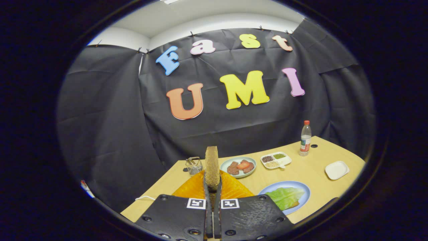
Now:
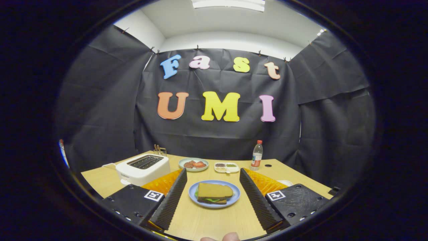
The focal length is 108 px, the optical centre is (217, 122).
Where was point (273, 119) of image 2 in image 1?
[302, 92]
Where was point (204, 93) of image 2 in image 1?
[221, 79]
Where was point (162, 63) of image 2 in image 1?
[157, 60]
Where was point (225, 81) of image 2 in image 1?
[239, 60]
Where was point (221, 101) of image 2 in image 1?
[244, 82]
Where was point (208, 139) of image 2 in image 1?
[243, 130]
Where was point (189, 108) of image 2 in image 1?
[209, 99]
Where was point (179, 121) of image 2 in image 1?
[202, 118]
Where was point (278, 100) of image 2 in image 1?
[300, 71]
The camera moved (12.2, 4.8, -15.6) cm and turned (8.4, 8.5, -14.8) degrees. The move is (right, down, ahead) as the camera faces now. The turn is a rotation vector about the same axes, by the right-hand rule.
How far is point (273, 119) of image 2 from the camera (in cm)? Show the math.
Match in image 1: (302, 92)
Lens distortion: too large to triangulate
Depth ≈ 101.8 cm
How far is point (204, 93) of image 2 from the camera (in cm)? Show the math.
Match in image 1: (221, 79)
Lens distortion: too large to triangulate
Depth ≈ 101.0 cm
